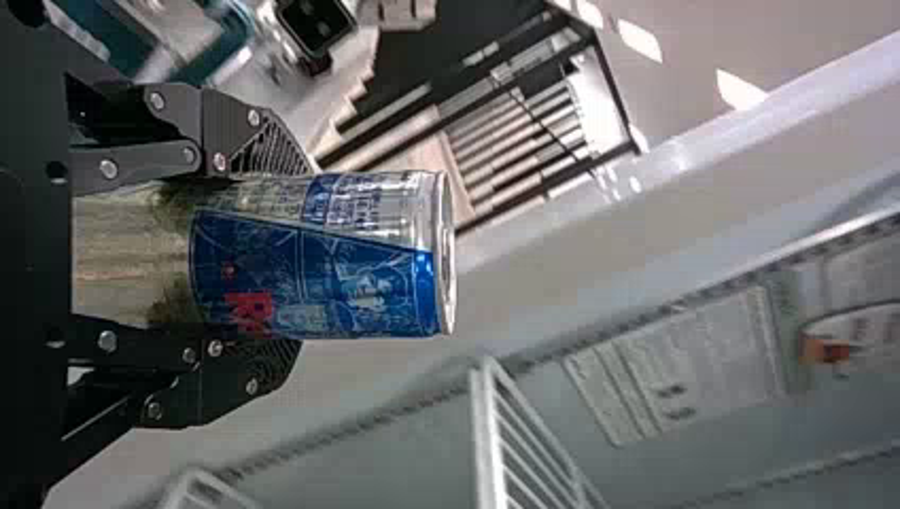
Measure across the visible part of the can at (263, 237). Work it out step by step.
Real span ≈ 4.6 cm
Edge pixels: (262, 182), (266, 336)
Span in the image = √((266 - 262)² + (336 - 182)²) = 154 px
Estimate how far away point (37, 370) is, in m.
0.076
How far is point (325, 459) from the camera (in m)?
0.396
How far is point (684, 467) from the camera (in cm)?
42.3
